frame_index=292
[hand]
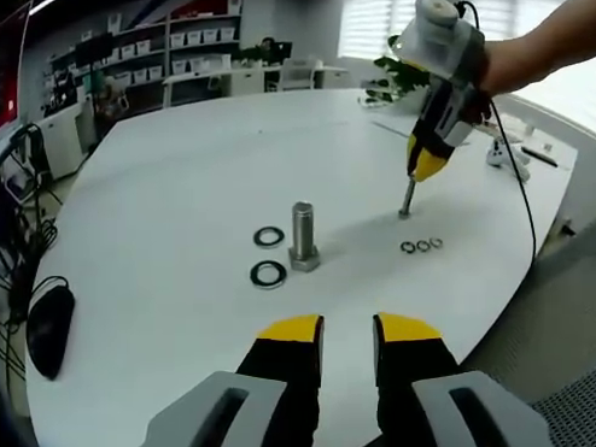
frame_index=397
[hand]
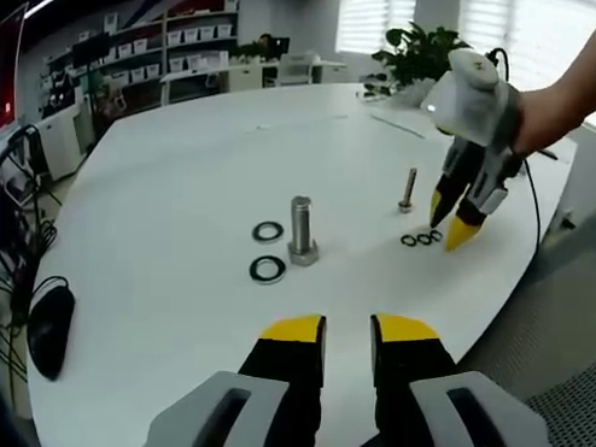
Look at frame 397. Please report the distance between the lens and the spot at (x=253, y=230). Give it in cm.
29.9 cm
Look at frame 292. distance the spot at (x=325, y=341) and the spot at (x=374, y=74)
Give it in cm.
357.0 cm
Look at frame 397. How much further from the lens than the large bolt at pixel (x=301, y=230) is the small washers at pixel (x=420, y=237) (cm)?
4.4 cm
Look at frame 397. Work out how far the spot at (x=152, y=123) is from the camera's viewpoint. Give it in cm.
70.5 cm
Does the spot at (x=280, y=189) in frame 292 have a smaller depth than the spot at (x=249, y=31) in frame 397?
Yes
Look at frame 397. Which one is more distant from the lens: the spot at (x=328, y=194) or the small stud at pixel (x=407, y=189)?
The spot at (x=328, y=194)
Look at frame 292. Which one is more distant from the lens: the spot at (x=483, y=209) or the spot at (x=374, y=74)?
The spot at (x=374, y=74)
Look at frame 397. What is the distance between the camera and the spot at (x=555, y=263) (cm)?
21.4 cm
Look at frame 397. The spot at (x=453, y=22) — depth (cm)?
160.9 cm
